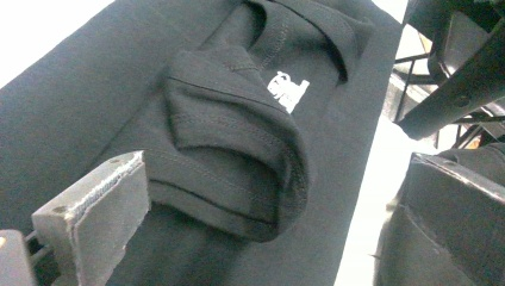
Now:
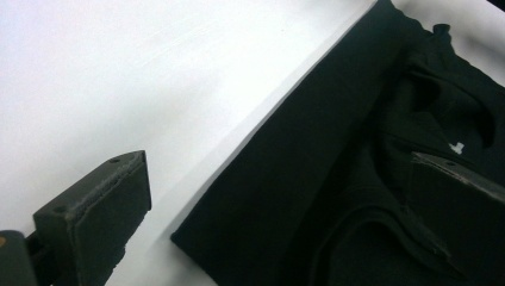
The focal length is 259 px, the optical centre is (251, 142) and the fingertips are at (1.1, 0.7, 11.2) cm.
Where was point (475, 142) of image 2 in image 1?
[328, 78]
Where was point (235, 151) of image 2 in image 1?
out of view
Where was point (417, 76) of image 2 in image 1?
[251, 1]
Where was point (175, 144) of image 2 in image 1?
out of view
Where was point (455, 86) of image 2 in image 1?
[290, 10]
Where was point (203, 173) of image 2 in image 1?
out of view
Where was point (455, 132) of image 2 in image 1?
[302, 67]
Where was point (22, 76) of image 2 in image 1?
out of view
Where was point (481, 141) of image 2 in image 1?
[337, 76]
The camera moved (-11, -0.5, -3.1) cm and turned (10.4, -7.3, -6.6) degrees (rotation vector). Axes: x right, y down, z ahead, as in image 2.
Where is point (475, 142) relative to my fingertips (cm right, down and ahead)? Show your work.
In image 1: (328, 78)
Lens distortion: small
Corrected for the turn = (328, 78) rotated by (-10.4, 7.3, 6.6) degrees = (367, 136)
Shift in x = 367 - 475 = -108 px
Pixels from centre = 367 - 251 = 116 px
Depth = (focal length * move right - pixels from centre * move ahead) / shift = (259 * (-11) - 116 * (-3.1)) / (-108) = (-2849 - (-359.6)) / (-108) = -2489.4 / (-108) = 23.1 cm
Right of the camera: about 20.3 cm
Down from the camera: about 0.0 cm
From the fingertips = (right, down, depth) - fingertips = (20.3, 0.0, 23.1) - (1.1, 0.7, 11.2) = (19.2, -0.7, 11.9) cm
Would closing now pinch that exact spot? no
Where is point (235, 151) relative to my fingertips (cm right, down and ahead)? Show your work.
In image 1: out of view, so can't triangulate
Estimated depth: about 16.9 cm
Right of the camera = (x - centre x) * depth / focal length = (235 - 251) * 16.9 / 259 = -1.0 cm
Down from the camera = (y - centre y) * depth / focal length = (151 - 142) * 16.9 / 259 = 0.6 cm
From the fingertips = (right, down, depth) - fingertips = (-1.0, 0.6, 16.9) - (1.1, 0.7, 11.2) = (-2.1, -0.1, 5.7) cm
Would closing now pinch that exact spot? no
